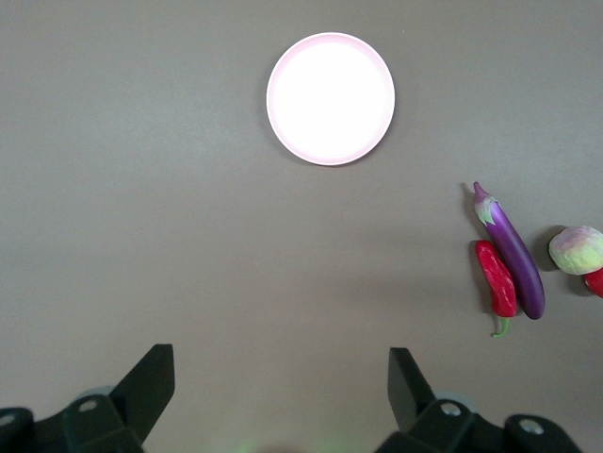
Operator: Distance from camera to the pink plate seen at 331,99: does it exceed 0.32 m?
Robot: yes
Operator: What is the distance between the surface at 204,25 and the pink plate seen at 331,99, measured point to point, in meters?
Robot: 0.232 m
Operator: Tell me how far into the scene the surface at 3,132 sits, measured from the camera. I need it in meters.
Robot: 0.606 m
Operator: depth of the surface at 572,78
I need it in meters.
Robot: 0.577 m
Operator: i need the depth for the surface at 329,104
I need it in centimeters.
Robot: 58.3 cm
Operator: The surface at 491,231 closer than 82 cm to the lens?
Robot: yes
